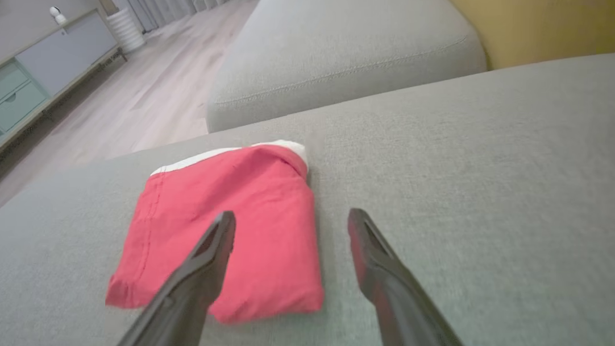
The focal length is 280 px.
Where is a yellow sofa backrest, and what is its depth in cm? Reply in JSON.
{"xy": [545, 13], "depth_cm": 36.7}
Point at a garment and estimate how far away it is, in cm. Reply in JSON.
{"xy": [248, 181], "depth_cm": 23.4}
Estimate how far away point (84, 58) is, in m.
2.303
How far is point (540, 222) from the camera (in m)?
0.180
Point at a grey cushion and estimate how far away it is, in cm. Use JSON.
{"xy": [356, 33], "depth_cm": 54.4}
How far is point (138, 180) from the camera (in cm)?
37.6
